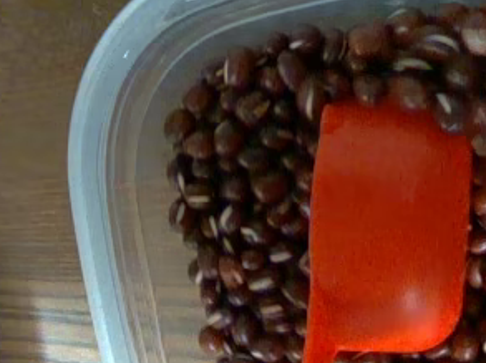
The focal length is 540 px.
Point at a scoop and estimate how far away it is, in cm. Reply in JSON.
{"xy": [392, 168], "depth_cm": 10.2}
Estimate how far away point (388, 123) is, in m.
0.105
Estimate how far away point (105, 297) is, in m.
0.112
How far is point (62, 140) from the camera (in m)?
0.200
